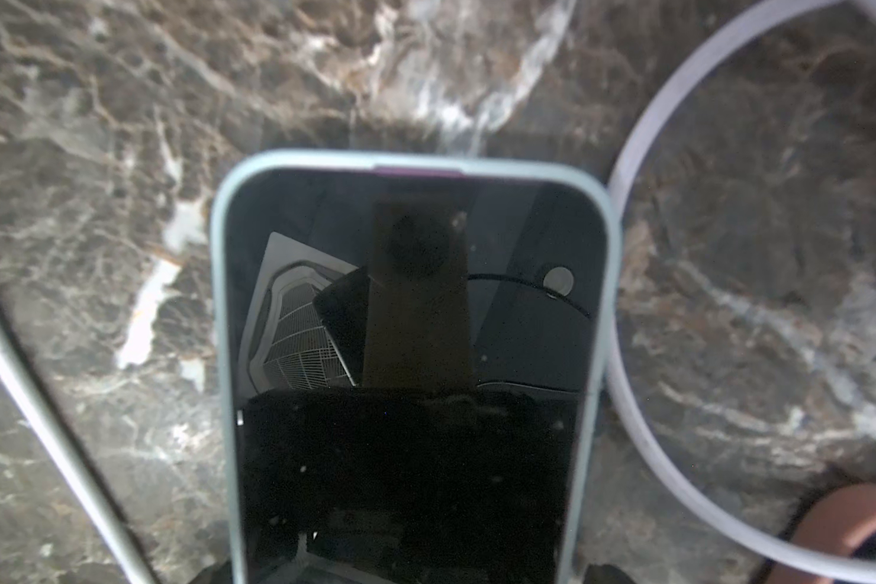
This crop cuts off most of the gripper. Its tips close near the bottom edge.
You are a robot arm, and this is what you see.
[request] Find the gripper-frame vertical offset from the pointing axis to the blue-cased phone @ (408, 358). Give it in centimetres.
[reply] 5 cm up
